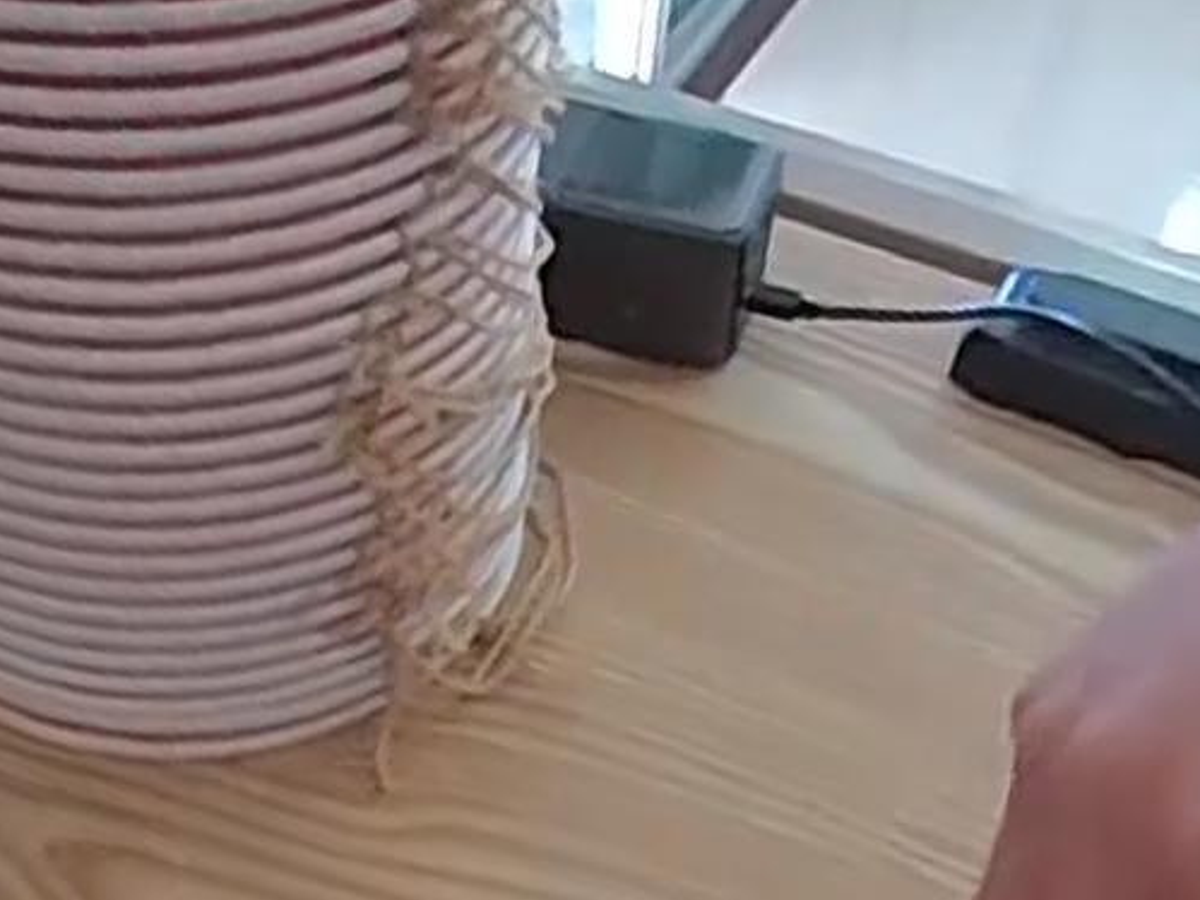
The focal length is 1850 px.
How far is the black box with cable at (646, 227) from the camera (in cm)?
54.2
